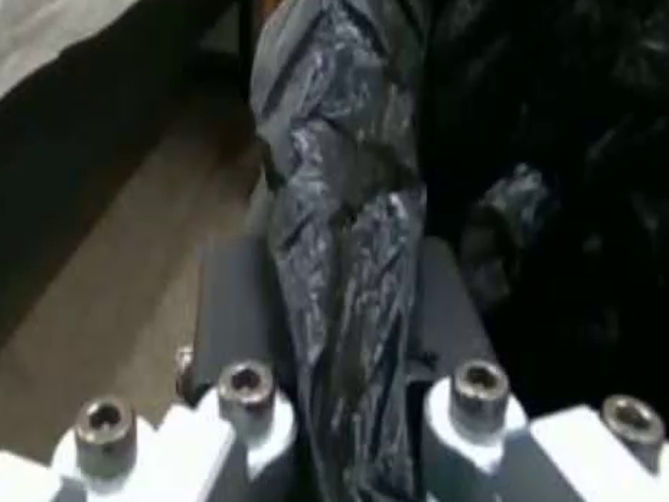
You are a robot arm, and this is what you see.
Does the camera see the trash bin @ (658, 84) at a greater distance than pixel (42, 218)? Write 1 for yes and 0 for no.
0
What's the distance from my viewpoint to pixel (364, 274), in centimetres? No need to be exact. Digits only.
10
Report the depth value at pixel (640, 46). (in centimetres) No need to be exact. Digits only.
18
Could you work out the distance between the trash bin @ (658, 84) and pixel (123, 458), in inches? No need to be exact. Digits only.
6
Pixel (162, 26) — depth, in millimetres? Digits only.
858
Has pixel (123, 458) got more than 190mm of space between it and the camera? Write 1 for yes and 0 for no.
0
